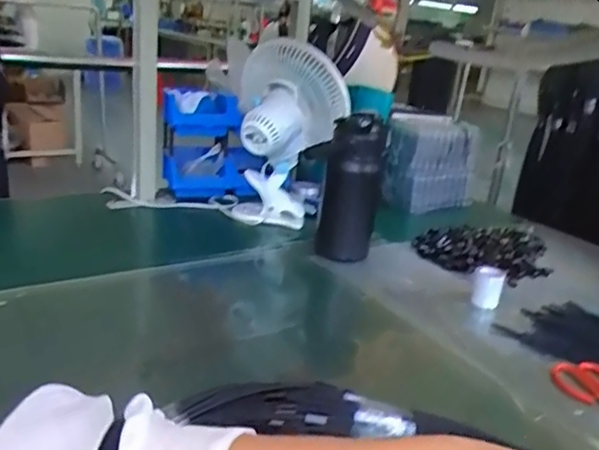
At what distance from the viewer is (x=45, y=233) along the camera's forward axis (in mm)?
1078

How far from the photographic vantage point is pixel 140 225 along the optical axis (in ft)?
3.706

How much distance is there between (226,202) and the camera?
3.858 feet

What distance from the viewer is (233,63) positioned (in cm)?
122.5

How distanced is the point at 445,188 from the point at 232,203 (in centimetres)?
47.7

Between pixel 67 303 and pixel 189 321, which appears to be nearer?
pixel 67 303

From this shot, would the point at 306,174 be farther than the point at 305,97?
Yes

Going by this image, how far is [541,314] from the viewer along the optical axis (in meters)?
0.822

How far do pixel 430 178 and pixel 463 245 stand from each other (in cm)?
25.7

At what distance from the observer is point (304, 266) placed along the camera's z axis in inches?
38.85

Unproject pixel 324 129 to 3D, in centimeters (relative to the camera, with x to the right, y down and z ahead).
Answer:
(4.6, -17.4, 105.0)

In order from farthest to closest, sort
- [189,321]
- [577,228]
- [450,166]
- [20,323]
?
[577,228] > [450,166] > [189,321] > [20,323]

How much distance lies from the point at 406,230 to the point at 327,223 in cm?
36.1

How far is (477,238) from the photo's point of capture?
1067 millimetres

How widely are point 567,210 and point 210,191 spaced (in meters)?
1.070

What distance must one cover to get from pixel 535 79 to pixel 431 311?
1326 mm

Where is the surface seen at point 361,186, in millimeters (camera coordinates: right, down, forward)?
(101, -62, 932)

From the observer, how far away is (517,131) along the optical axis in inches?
74.33

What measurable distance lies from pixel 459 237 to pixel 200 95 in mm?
571

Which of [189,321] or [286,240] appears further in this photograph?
[286,240]

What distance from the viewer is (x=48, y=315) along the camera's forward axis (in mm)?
740

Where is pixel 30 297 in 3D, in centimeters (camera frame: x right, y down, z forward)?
(-34.4, 9.3, 73.7)

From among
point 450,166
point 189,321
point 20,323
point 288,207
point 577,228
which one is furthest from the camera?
point 577,228
